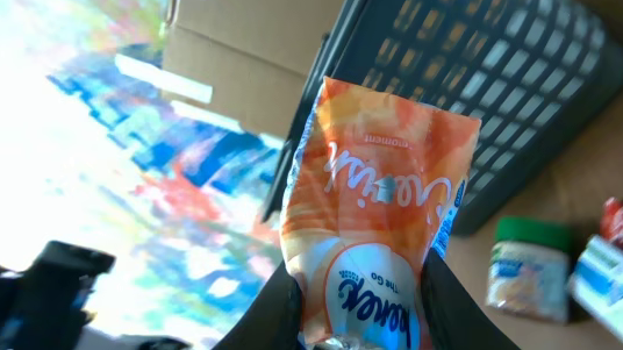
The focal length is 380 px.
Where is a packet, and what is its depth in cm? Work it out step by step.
Position in the image: (377, 178)
Edge pixels: (283, 203), (446, 238)
Size in pixels = √((446 - 283)² + (238 - 203)²) = 167 px
True size ≈ 4.1 cm
Distance from the camera = focal length · true size / size in pixels = 380 · 4.1 / 167 = 9.3 cm
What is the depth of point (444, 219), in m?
0.095
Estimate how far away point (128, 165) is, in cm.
110.9
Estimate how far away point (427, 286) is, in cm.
8.3
